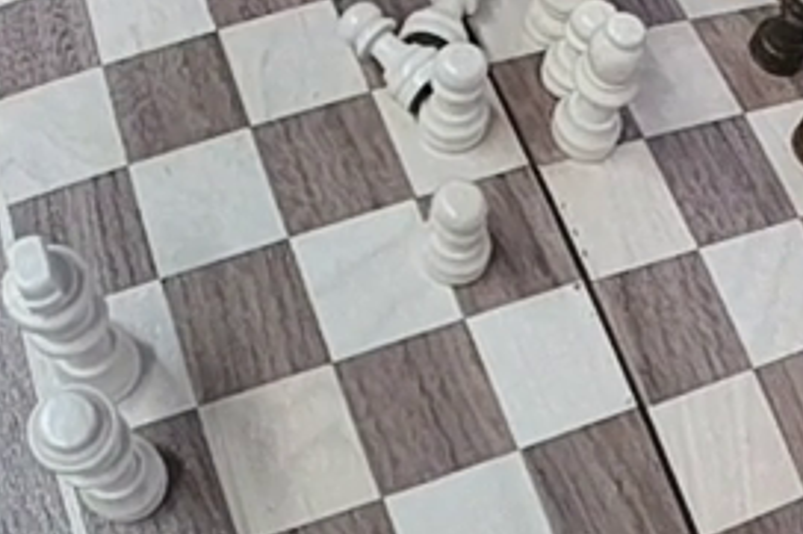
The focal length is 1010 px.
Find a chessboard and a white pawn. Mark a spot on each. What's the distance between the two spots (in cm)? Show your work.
Chessboard: at (615, 500), depth ≈ 20.5 cm
White pawn: at (84, 441), depth ≈ 15.7 cm
Difference in the image plane ≈ 9.7 cm
Depth difference = 20.5 - 15.7 = 4.8 cm
Total distance = √(difference in the image plane² + depth difference²) = √(9.7² + 4.8²) = 10.8 cm
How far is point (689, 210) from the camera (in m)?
0.227
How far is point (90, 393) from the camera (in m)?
0.160
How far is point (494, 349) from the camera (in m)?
0.215
